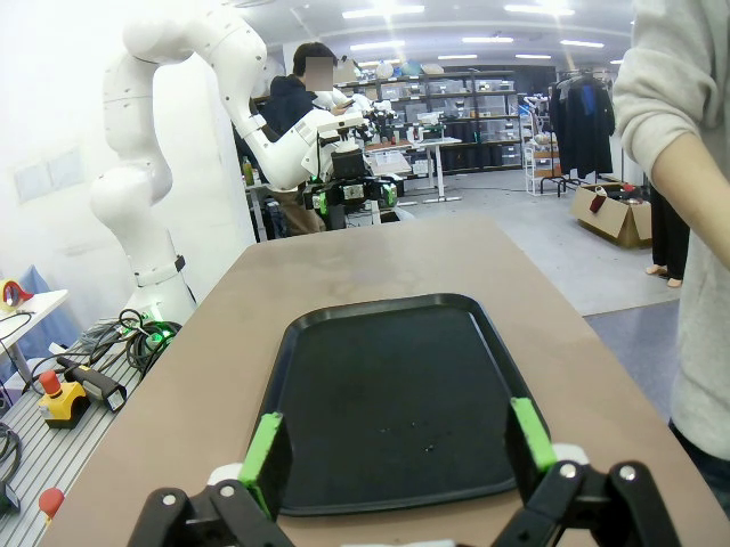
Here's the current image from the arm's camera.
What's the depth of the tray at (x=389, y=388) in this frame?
The tray at (x=389, y=388) sits about 17 inches away.

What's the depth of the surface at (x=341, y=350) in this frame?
The surface at (x=341, y=350) sits about 20 inches away.

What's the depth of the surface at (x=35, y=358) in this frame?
The surface at (x=35, y=358) sits about 70 inches away.

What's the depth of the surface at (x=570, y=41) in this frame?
The surface at (x=570, y=41) sits about 202 inches away.

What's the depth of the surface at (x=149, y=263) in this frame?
The surface at (x=149, y=263) sits about 33 inches away.

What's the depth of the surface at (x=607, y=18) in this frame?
The surface at (x=607, y=18) sits about 170 inches away.

